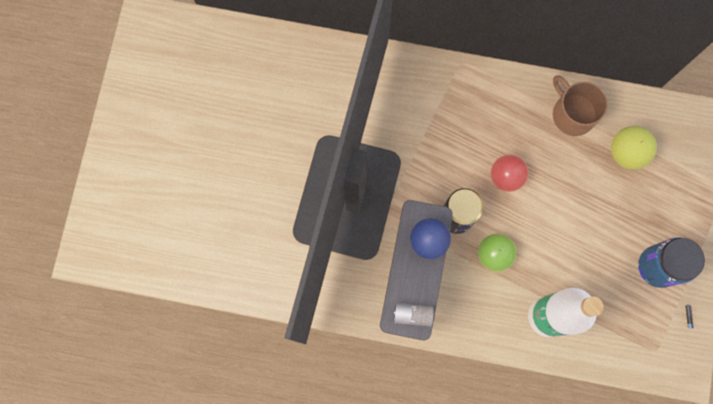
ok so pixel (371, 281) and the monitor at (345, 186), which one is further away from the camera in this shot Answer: Pixel (371, 281).
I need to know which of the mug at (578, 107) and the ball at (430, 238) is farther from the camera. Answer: The mug.
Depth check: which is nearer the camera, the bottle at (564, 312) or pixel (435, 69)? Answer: The bottle at (564, 312).
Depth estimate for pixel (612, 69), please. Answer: Around 2.13 m.
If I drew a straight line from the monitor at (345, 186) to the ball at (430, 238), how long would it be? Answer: Around 0.17 m.
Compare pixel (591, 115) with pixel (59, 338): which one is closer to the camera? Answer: Pixel (591, 115).
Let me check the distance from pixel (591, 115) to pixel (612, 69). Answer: Around 0.58 m.
